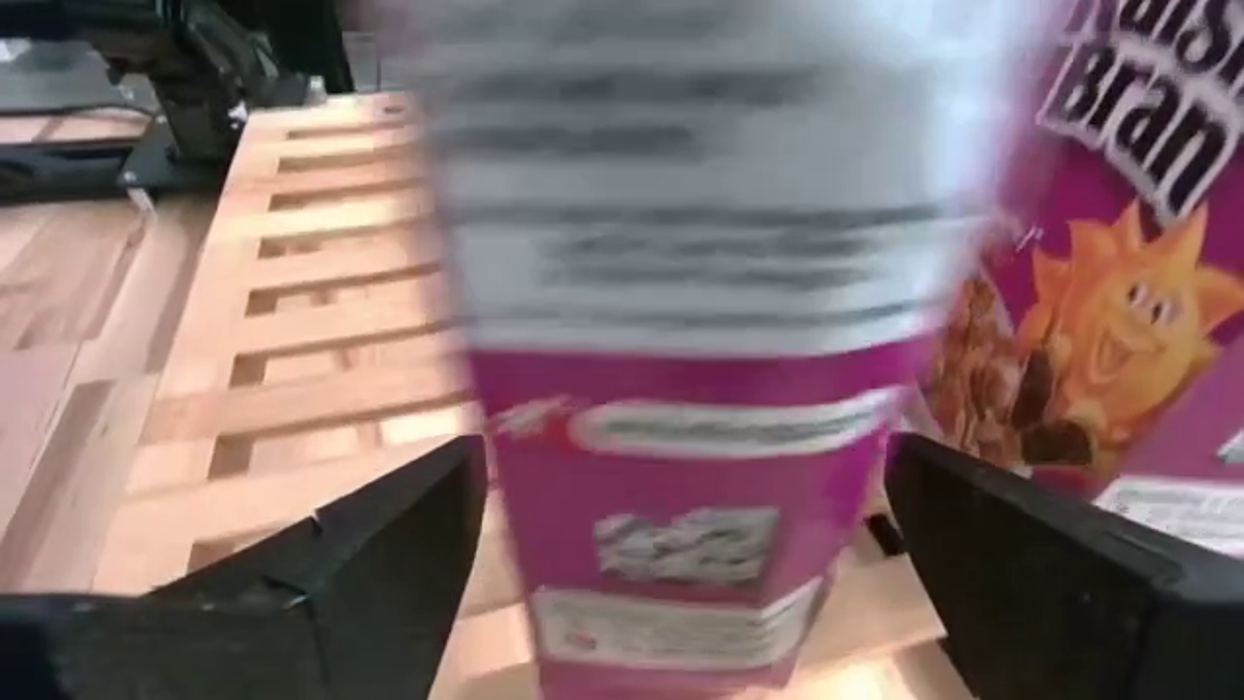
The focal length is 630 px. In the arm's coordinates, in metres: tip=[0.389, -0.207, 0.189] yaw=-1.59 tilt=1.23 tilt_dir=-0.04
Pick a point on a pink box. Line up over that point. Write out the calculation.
Pink box: at (681, 487)
Spot straight below the gripper: (676, 538)
Offset right in the image ~ -0.006 m
Offset up in the image ~ -0.027 m, ignoring height (the point only appears above the landing spot because of the viewpoint)
Image right, in the arm's axes = (cos(yaw), sin(yaw)) = (cos(-1.59), sin(-1.59)) = (-0.019, -1.000)
Image up, in the arm's axes = (-sin(yaw), cos(yaw)) = (1.000, -0.019)
Move = offset right * image right + offset up * image up = -0.006 * (-0.019, -1.000) + (-0.027) * (1.000, -0.019) = (-0.027, 0.007) m
Target = tip + move = (0.389, -0.207) + (-0.027, 0.007) = (0.362, -0.200) m
Length of the move = sqrt((-0.027)**2 + 0.007**2) = 0.028 m
Lined up to begin with (within 0.02 m)? 0.028 >= 0.02, so no
